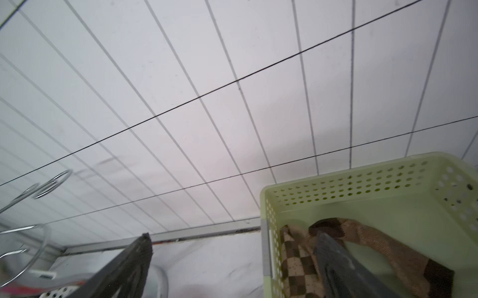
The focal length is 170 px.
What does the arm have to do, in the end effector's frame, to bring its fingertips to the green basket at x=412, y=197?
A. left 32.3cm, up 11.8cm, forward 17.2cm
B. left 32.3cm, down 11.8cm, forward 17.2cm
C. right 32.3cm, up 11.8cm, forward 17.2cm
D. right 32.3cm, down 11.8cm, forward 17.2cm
D.
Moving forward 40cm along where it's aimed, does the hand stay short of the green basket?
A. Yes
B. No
B.
